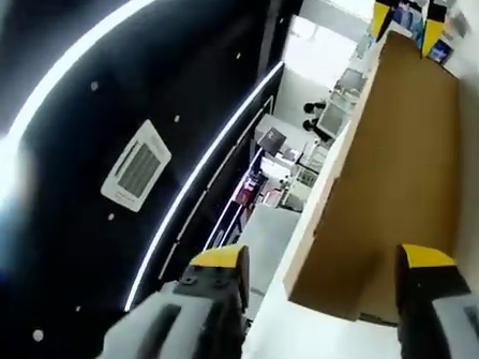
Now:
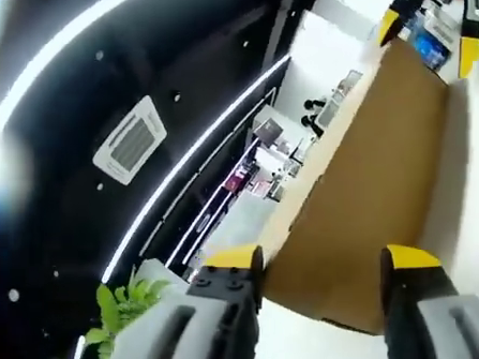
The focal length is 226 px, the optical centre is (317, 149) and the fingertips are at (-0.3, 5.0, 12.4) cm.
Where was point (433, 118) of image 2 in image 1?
[448, 112]
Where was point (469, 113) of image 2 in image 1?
out of view
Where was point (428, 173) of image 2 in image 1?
[456, 168]
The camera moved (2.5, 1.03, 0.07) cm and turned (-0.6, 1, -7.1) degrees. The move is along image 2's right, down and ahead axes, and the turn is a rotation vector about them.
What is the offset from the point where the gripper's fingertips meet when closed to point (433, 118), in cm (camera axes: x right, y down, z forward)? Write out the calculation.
Same point in image 1: (448, 112)
Lens distortion: too large to triangulate
Depth by eye: about 21.2 cm
Right of the camera: about 12.1 cm
Down from the camera: about -3.3 cm
Offset = (right, down, depth) - fingertips = (12.1, -3.3, 21.2) - (-0.3, 5.0, 12.4) = (12.4, -8.3, 8.8) cm
If I closed now, would that point be between the fingertips? no
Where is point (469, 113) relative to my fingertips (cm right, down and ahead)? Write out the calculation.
Same point in image 1: out of view, so can't triangulate
Depth by eye: about 18.4 cm
Right of the camera: about 15.0 cm
Down from the camera: about -3.6 cm
Offset = (right, down, depth) - fingertips = (15.0, -3.6, 18.4) - (-0.3, 5.0, 12.4) = (15.3, -8.6, 6.0) cm
If I closed now, would that point be between the fingertips? no
